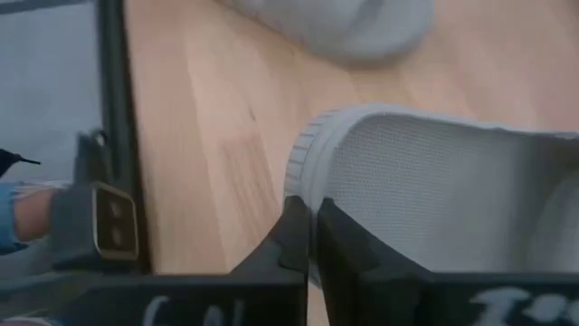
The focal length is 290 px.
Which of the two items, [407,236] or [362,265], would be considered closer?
[362,265]

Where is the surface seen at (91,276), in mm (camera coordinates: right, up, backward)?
(-116, -66, -171)

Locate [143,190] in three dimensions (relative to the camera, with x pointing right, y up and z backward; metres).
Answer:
(-0.113, -0.021, -0.228)

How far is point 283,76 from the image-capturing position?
0.879ft

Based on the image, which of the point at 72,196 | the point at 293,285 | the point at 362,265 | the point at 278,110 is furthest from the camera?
the point at 278,110

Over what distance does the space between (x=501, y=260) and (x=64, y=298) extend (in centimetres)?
25.4

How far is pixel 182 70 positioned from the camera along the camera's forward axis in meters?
0.268

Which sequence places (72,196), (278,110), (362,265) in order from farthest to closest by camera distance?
(278,110), (72,196), (362,265)

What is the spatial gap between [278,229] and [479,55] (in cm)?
30.6

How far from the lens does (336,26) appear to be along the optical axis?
244 mm

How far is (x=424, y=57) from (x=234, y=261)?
0.822ft

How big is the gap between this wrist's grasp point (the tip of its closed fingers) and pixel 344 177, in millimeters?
20

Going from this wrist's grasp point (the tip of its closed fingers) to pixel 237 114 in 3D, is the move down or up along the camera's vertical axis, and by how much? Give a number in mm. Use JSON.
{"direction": "up", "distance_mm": 60}

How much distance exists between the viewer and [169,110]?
0.254 metres

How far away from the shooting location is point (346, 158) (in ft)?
0.387

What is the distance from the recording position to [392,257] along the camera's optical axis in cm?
6.3

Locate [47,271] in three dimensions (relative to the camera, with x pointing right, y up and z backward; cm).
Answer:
(-13.9, -6.2, -16.7)

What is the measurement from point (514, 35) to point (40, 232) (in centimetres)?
42.8

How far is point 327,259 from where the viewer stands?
0.268 feet

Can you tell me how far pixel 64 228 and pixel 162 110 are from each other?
125mm

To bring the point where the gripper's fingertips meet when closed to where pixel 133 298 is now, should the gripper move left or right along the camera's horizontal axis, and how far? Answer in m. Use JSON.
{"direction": "left", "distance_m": 0.029}

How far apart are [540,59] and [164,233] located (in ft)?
1.236

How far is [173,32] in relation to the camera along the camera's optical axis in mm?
284

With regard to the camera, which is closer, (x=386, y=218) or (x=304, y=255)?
(x=304, y=255)

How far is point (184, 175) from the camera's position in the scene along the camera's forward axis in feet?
0.765

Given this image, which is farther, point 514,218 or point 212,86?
point 212,86

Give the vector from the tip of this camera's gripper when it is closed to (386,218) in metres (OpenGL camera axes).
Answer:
(0.034, -0.007, -0.024)
